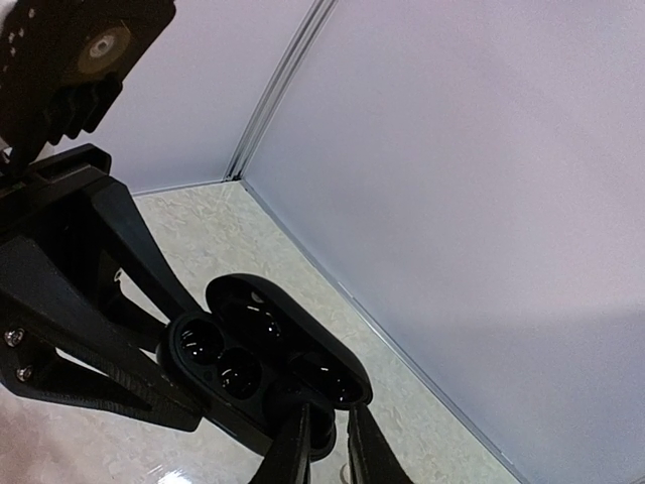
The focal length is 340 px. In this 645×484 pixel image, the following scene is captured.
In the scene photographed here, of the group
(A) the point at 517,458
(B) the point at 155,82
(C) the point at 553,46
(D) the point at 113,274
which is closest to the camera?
(D) the point at 113,274

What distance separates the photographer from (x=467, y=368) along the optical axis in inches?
23.25

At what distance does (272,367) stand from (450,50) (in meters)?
0.572

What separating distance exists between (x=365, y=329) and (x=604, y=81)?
602 mm

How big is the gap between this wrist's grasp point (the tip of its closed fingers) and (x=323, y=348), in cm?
2.1

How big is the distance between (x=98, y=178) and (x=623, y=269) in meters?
0.632

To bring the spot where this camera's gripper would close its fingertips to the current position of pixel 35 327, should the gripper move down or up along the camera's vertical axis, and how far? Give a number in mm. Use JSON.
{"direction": "up", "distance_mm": 30}

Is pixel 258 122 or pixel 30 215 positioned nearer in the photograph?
pixel 30 215

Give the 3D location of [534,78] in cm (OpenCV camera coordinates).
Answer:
(32.7, -25.2, 42.3)

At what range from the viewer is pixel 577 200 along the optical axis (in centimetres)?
42.7

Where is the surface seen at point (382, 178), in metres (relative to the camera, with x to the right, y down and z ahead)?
(0.107, -0.112, 0.615)

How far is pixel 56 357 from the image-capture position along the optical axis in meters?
0.090

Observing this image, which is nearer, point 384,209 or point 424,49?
point 424,49

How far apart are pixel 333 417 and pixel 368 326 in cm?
58.2

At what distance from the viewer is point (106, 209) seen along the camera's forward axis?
0.101m

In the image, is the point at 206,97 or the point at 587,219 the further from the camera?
the point at 206,97

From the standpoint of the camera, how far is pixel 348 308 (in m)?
0.658

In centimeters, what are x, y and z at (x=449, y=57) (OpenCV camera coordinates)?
(21.0, -30.4, 49.1)

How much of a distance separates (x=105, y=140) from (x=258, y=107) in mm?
344

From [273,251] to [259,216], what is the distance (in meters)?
0.099

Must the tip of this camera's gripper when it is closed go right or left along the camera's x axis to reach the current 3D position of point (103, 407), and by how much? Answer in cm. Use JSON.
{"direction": "left", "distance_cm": 7.4}

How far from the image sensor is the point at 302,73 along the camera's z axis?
2.156ft

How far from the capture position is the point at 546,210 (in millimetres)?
460

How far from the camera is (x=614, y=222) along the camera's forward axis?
39.7 centimetres

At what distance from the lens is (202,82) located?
21.87 inches

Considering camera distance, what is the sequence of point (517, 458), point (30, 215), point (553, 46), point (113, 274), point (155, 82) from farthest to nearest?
point (517, 458) > point (155, 82) > point (553, 46) > point (113, 274) > point (30, 215)

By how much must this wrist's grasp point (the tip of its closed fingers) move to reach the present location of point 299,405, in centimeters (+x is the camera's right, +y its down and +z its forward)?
(-0.8, -0.6, -0.3)
